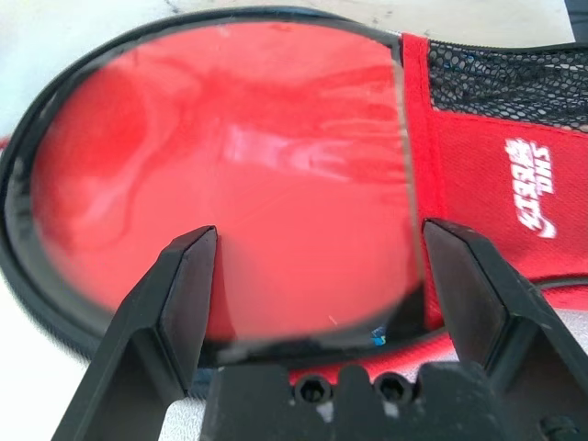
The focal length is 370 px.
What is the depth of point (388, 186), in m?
0.138
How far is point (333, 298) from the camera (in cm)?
12.0
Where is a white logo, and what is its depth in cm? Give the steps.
Pixel: (529, 160)
Opposite edges: (525, 141), (542, 237)
Span in pixels = sqrt((542 - 525)**2 + (237 - 141)**2) = 97 px
Actual span ~ 3.8 cm
Distance from the camera = focal length * actual span / span in pixels = 370 * 3.8 / 97 = 14.5 cm
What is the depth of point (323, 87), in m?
0.160
